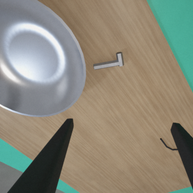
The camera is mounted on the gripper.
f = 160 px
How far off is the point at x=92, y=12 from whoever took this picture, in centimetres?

about 18.7 cm

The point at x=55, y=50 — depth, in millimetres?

about 212 mm

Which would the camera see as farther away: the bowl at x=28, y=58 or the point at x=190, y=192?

the point at x=190, y=192

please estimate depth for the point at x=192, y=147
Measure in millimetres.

about 87 mm

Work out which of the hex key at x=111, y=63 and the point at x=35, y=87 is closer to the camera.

the hex key at x=111, y=63

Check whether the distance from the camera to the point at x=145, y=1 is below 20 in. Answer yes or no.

yes

